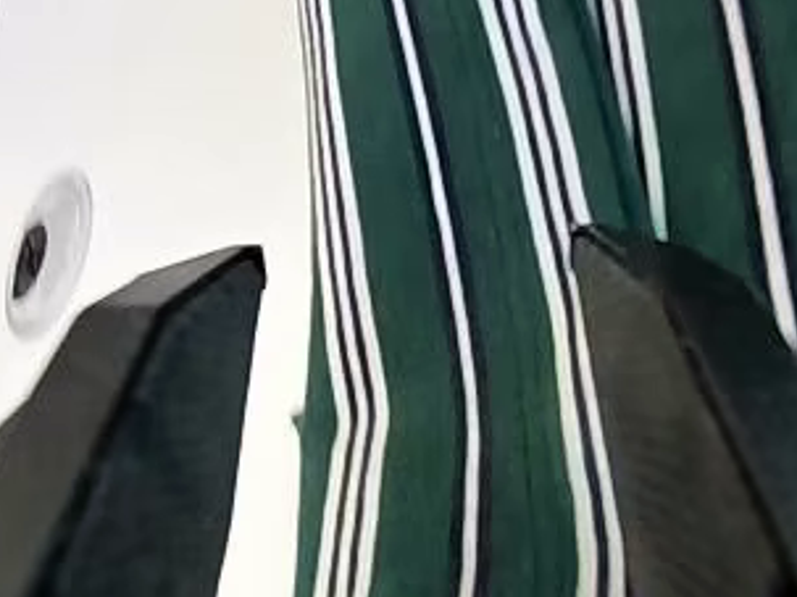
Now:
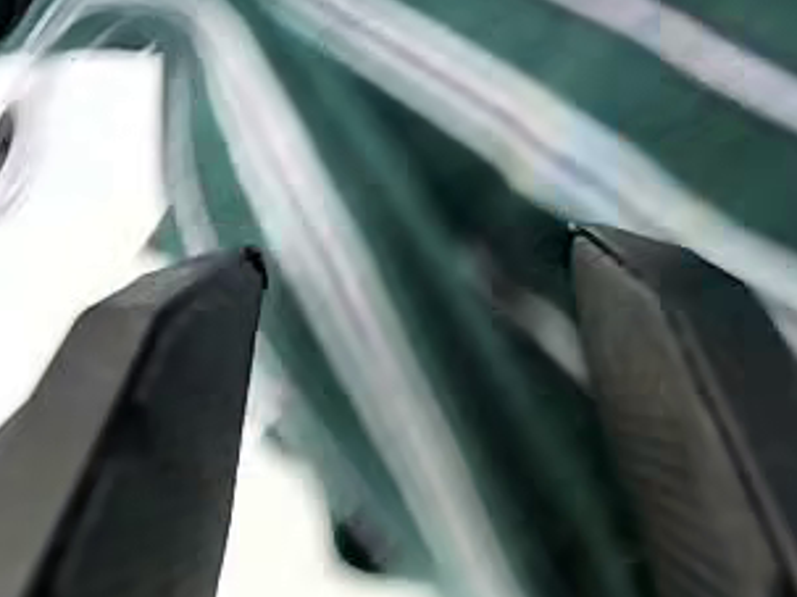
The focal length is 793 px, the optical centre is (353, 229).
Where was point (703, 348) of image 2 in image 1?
on the gripper
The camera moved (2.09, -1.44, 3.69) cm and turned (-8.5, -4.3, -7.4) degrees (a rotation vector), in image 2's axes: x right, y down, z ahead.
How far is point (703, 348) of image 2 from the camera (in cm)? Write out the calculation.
In image 1: it moves with the camera, so can't triangulate
Depth by eye ~ 6.5 cm
